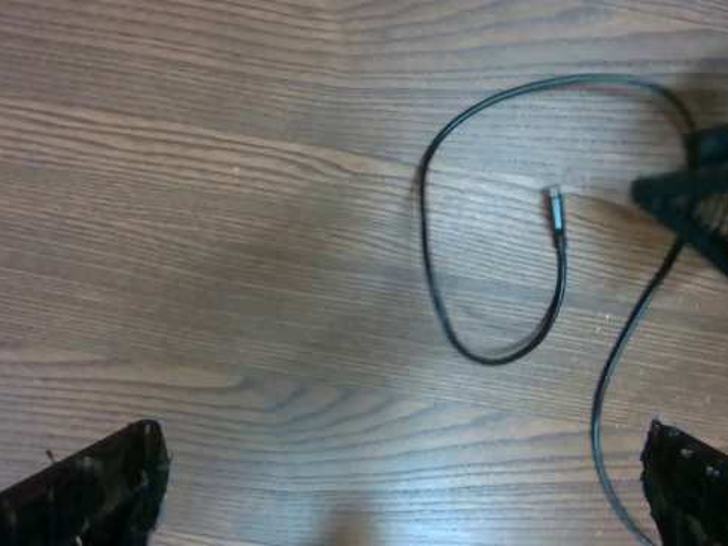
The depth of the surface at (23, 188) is 34.6 centimetres.
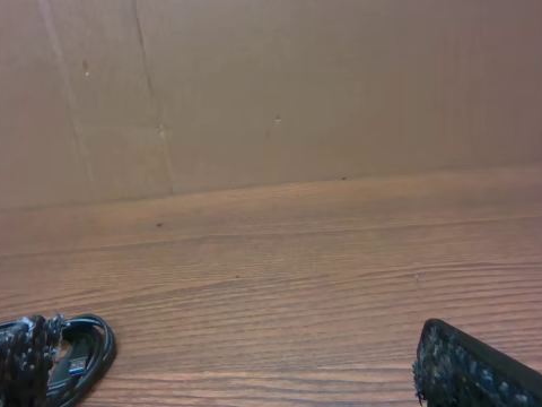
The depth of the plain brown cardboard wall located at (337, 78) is 56.6 centimetres.
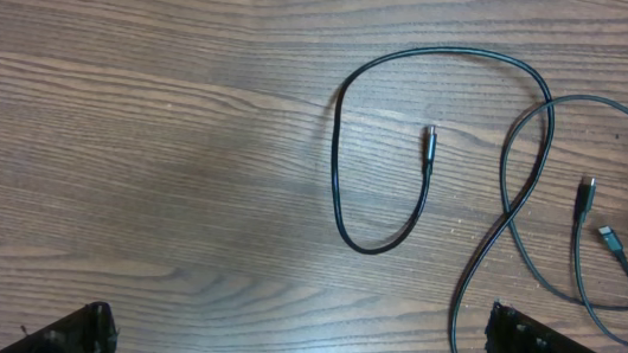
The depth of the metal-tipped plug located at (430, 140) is 33.6 centimetres.
